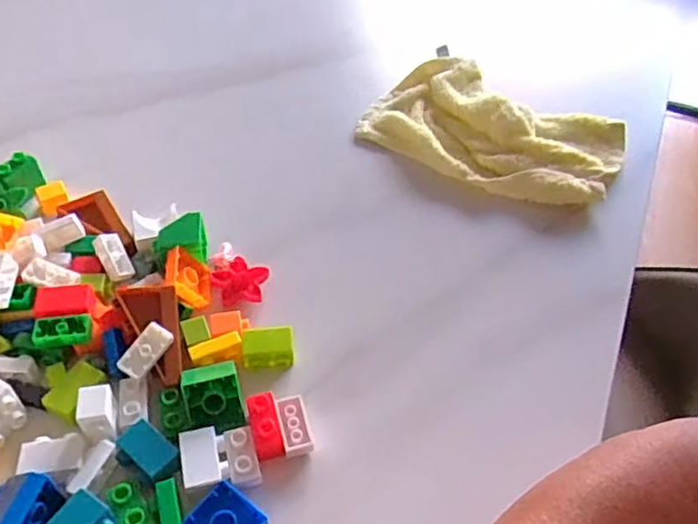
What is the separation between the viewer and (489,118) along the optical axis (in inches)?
21.70

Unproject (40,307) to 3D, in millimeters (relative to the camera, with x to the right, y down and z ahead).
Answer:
(-189, 28, 392)

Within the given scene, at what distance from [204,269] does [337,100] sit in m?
0.232

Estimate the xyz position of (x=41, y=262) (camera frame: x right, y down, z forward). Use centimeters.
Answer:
(-20.1, 0.0, 41.9)

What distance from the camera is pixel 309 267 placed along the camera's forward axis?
0.463 metres

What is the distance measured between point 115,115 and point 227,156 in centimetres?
13.3

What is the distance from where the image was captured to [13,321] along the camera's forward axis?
400 millimetres

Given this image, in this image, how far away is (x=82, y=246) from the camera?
17.61 inches

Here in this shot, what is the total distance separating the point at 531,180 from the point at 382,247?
0.452 feet

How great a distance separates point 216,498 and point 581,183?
36.1 cm

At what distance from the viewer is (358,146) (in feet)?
1.819

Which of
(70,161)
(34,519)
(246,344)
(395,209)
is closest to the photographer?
(34,519)

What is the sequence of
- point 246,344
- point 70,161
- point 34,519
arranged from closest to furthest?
1. point 34,519
2. point 246,344
3. point 70,161

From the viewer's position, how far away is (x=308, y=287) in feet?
1.469

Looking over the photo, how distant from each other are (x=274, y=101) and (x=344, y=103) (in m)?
0.069

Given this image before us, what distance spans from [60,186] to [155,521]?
0.913 feet

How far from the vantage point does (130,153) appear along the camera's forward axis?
1.908 ft

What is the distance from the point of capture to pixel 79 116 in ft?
2.004

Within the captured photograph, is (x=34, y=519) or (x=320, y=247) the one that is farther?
(x=320, y=247)

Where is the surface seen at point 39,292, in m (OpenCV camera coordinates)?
(-0.192, 0.019, 0.397)

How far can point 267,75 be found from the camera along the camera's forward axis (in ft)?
2.097

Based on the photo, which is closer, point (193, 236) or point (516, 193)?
point (193, 236)

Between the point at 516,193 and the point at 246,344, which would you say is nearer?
the point at 246,344
